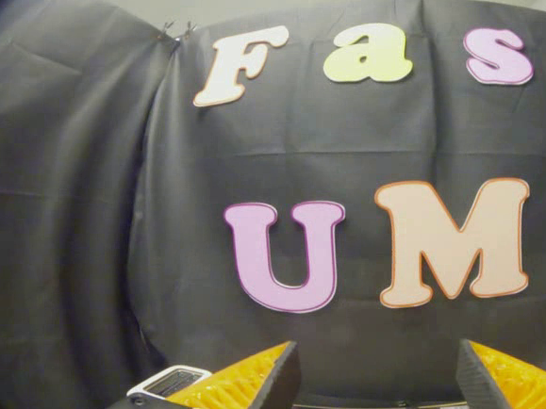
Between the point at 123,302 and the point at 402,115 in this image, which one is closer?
the point at 402,115

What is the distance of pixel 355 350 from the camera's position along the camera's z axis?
2.074ft

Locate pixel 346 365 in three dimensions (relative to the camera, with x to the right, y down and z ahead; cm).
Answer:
(14.7, 44.2, 63.7)

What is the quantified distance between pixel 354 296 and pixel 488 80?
2.286ft

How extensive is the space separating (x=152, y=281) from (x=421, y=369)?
0.781 meters

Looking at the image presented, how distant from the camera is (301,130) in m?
0.721

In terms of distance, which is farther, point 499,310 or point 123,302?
point 123,302

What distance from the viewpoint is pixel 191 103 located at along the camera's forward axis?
85.7 centimetres

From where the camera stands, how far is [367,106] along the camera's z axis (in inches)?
26.42

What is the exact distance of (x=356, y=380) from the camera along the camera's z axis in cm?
62.6

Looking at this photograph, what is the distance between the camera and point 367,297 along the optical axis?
24.85 inches

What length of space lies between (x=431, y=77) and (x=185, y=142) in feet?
2.206

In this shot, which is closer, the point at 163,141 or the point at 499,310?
the point at 499,310

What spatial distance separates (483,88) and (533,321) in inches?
27.08

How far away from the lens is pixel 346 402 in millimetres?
628

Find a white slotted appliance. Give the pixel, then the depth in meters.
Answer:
(169, 381), 0.577 meters

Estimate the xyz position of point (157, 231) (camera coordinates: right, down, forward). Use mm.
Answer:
(-344, 80, 856)

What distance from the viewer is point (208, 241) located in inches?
30.88
